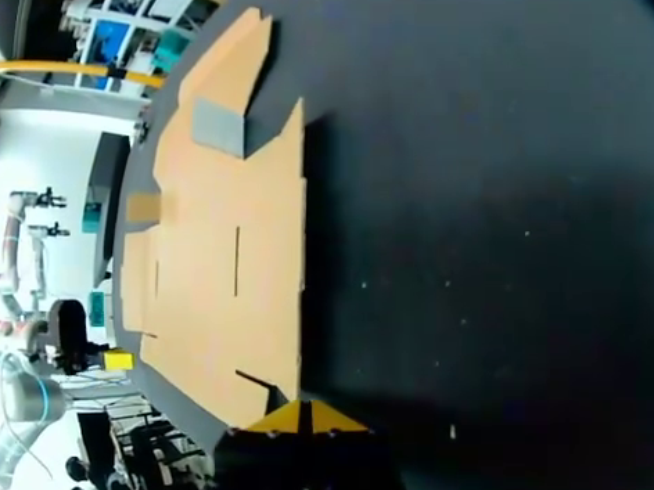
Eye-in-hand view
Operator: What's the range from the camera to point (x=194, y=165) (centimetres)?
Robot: About 25.4 cm.
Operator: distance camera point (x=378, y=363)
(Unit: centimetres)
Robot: About 10.2 cm.
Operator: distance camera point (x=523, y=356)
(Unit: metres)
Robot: About 0.069 m.
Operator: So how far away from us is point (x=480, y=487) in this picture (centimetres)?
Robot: About 6.3 cm.
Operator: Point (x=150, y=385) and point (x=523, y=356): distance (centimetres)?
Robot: About 43.3 cm.
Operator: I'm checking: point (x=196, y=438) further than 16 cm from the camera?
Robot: Yes.
